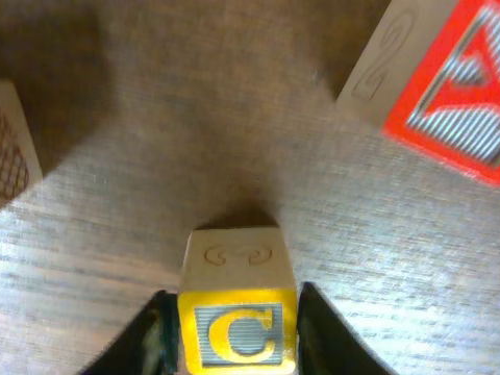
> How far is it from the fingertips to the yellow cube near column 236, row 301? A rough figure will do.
15 mm
